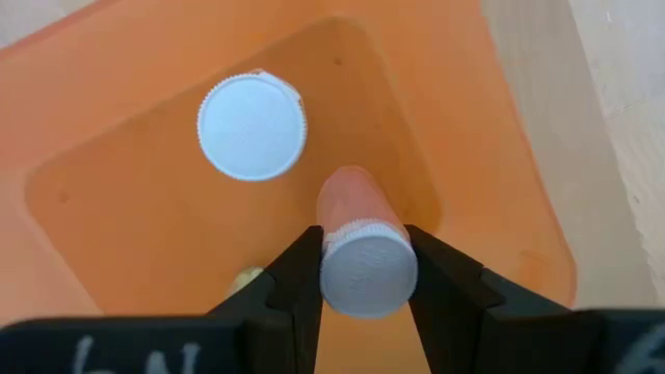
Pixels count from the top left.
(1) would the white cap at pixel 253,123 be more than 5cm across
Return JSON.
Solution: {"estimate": false}
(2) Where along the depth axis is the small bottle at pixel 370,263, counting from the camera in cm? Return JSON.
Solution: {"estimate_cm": 8.6}
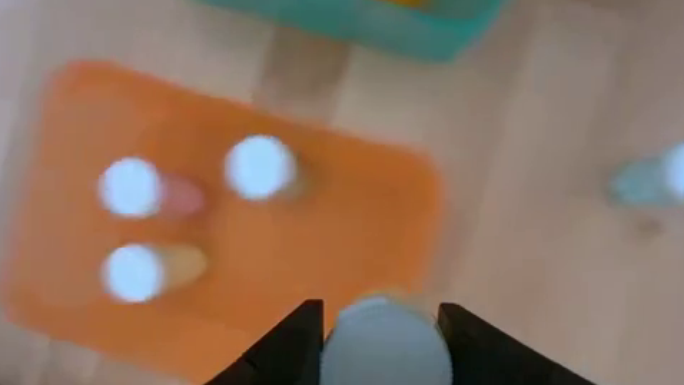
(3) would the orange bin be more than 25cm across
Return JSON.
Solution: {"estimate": false}
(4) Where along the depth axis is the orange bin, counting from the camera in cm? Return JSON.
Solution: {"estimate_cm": 26.7}
